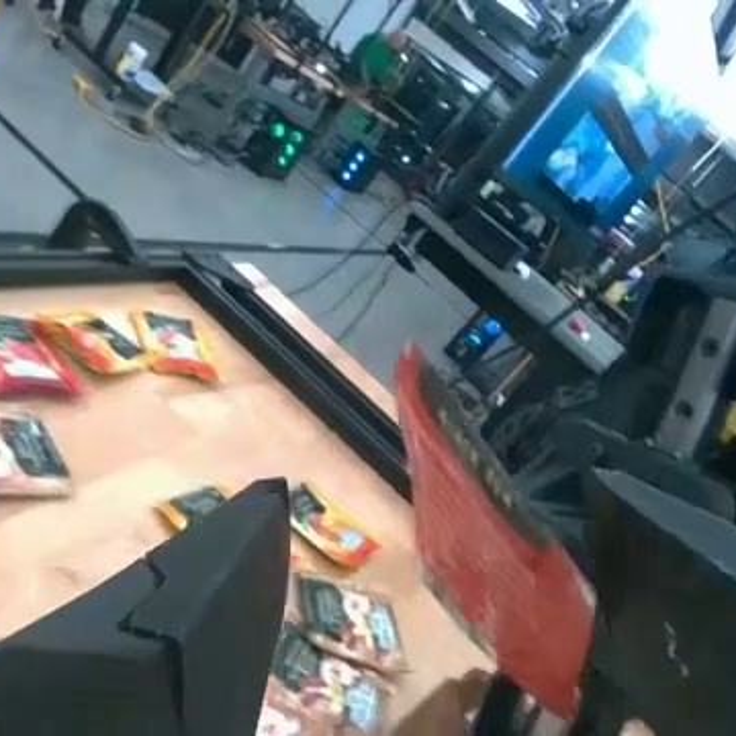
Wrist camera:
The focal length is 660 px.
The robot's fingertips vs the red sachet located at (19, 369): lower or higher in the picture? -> lower
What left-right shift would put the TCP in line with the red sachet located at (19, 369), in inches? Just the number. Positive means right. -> -8.6
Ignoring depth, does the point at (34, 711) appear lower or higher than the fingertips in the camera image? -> lower
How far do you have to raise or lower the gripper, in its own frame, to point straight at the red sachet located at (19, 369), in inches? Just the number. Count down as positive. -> 2.9
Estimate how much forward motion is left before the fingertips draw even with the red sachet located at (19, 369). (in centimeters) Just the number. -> 27.0
